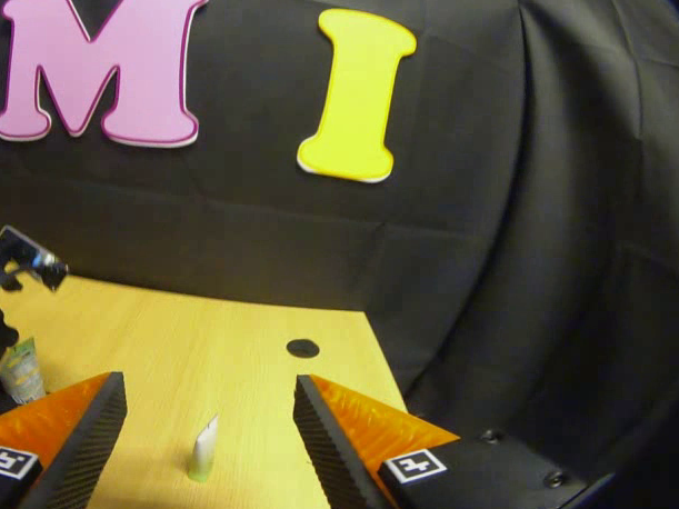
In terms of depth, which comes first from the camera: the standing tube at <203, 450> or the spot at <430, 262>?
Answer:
standing tube at <203, 450>
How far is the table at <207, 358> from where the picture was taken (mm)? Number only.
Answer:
480
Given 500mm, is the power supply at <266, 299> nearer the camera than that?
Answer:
Not in the image.
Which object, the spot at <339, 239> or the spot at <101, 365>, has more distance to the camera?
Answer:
spot at <339, 239>
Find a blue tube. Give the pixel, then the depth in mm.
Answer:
Not found.
